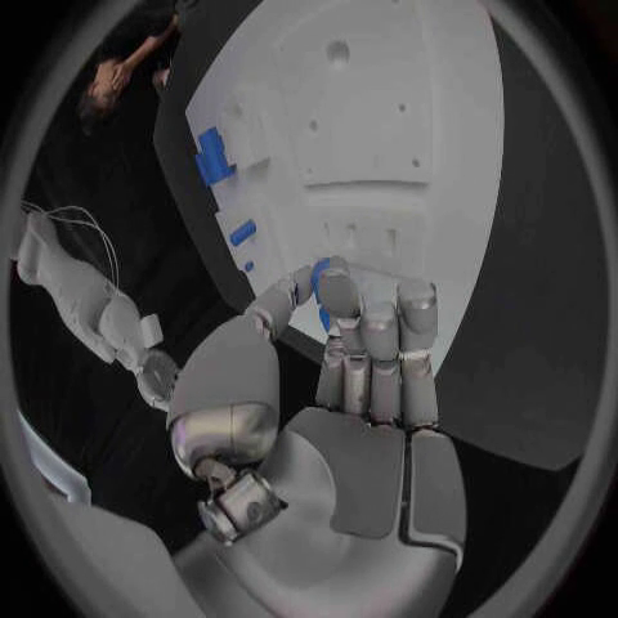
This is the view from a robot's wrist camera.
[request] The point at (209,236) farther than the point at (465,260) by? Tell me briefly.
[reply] Roughly 31.3cm farther from the camera.
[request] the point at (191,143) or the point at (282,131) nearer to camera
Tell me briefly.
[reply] The nearer one is the point at (282,131).
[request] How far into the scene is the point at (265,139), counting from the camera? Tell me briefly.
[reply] Approximately 14.9cm.
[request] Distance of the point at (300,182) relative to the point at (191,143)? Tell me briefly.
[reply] Looks like 28.4cm.
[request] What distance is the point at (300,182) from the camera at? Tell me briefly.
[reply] It's about 16.1cm away.
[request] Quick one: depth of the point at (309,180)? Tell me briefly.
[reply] Roughly 14.6cm from the viewpoint.
